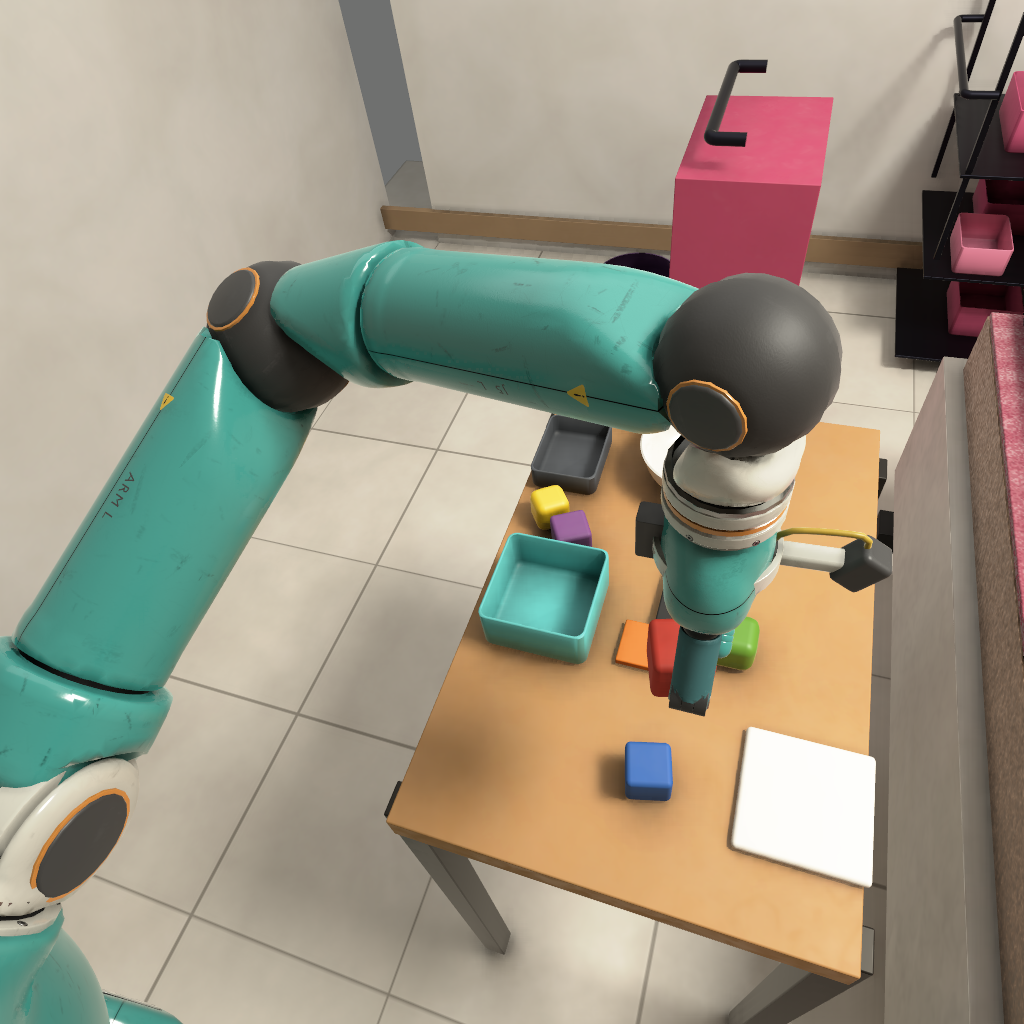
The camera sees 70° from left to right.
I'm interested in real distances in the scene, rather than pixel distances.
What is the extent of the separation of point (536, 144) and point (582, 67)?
0.273 meters

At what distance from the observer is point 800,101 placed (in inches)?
55.62

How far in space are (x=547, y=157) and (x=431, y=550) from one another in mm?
1369

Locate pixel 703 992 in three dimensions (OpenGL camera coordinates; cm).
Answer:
(30.7, -77.0, -117.9)

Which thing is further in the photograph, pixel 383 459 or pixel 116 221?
pixel 383 459

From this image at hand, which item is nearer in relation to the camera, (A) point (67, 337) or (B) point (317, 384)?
(B) point (317, 384)

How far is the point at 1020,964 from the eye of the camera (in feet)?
2.286

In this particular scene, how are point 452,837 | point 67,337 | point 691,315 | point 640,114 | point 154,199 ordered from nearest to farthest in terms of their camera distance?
point 691,315 < point 452,837 < point 67,337 < point 154,199 < point 640,114

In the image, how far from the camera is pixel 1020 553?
88.4 centimetres

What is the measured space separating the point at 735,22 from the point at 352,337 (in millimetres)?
2024

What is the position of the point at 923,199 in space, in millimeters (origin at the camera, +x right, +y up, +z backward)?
(1118, 849, -1998)

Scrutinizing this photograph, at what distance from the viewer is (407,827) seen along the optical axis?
660 millimetres

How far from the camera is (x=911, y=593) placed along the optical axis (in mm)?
1214

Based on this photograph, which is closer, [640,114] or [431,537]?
[431,537]

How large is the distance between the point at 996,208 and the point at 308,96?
1.893 metres

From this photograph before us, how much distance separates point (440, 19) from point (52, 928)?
2386mm

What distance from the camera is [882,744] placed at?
1394 millimetres

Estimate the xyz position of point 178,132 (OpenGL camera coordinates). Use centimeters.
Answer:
(-79.1, 90.0, -174.4)

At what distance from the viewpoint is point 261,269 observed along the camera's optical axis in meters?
0.437

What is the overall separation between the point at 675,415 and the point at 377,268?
18.9 cm

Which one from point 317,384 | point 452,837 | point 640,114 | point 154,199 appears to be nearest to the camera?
point 317,384

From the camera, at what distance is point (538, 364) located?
0.320m

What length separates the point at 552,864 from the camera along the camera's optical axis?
627mm
